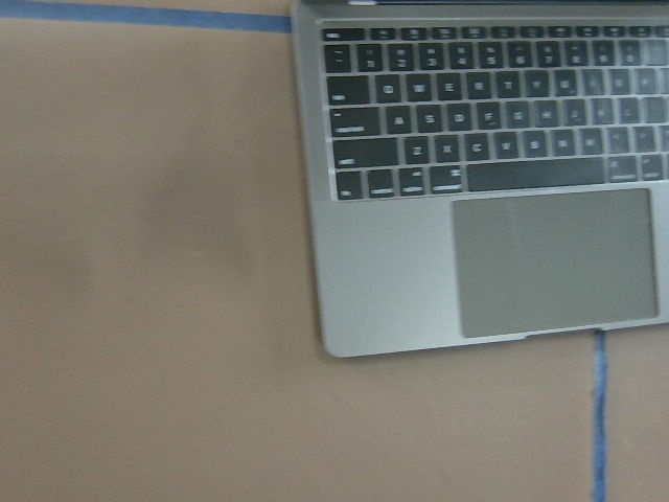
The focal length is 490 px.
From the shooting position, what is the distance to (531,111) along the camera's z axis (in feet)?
1.01

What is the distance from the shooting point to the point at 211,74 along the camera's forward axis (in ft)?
0.94

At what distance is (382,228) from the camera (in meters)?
0.30

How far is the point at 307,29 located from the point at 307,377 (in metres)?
0.21

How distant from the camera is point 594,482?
322 millimetres

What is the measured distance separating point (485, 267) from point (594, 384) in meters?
0.11

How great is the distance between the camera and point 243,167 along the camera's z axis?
0.29m

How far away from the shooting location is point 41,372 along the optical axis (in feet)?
0.91

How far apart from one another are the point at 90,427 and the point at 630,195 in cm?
36.4

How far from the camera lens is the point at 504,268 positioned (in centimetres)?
30.7

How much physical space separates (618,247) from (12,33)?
38.8 cm

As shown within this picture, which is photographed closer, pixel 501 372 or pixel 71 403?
pixel 71 403

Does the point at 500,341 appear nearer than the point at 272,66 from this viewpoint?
No

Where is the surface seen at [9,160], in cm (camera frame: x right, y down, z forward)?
(-18.2, -5.2, 27.1)

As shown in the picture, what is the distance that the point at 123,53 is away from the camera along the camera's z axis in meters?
0.28

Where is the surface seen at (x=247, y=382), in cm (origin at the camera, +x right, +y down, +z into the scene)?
(-5.3, 7.7, 29.1)

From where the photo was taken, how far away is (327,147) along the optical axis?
0.29m

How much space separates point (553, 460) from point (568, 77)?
9.77 inches

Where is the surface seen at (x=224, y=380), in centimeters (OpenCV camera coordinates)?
(-6.6, 7.5, 29.0)

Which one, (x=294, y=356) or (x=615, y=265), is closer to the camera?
(x=294, y=356)

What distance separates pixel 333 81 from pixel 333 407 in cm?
19.7
